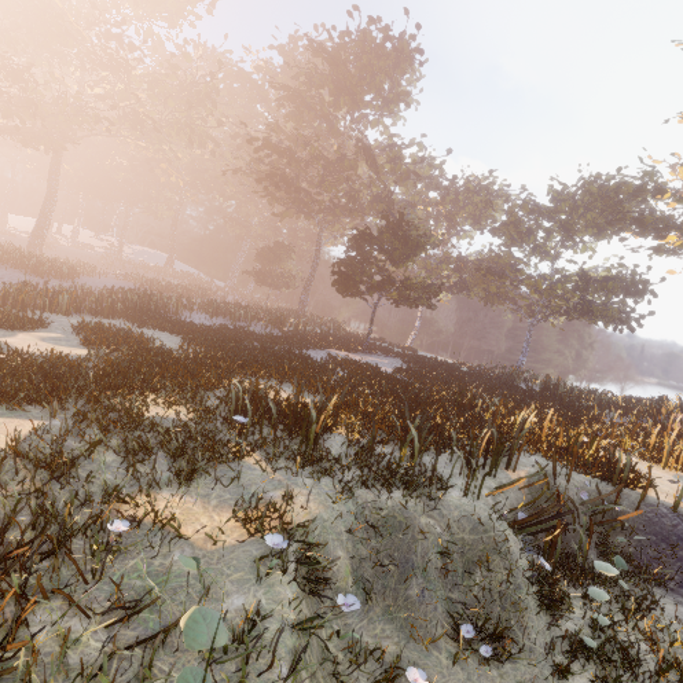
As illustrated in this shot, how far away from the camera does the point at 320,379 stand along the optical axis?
1380 cm

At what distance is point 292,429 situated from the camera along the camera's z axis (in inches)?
363

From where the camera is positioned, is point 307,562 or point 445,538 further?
point 445,538

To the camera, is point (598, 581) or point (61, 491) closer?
point (61, 491)

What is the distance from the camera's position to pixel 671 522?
32.0 ft

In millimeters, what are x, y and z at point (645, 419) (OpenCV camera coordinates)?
(14843, 3785, 21970)

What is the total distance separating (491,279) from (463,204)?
10958 millimetres

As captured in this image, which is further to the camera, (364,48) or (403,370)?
(364,48)

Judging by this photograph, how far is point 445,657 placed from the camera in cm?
563

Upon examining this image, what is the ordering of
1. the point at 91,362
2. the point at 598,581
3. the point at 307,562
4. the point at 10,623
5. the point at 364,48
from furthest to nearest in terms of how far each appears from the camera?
the point at 364,48
the point at 91,362
the point at 598,581
the point at 307,562
the point at 10,623

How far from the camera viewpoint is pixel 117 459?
21.3ft

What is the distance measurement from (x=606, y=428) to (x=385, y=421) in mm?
10847

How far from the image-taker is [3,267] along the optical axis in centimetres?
2956

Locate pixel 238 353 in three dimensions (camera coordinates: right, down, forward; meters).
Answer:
(-3.67, 0.41, 15.54)

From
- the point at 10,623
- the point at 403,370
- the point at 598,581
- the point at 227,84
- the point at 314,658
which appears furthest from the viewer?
the point at 227,84

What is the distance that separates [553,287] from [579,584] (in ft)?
108

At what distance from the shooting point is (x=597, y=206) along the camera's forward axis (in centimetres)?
3565

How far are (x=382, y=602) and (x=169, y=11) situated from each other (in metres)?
60.7

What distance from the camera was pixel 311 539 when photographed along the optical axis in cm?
599

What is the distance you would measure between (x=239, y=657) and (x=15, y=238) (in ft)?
206

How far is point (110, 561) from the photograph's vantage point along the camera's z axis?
173 inches

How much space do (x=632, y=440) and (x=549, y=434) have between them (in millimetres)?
5104

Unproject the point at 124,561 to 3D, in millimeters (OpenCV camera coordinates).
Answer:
(-2186, 2200, 4437)
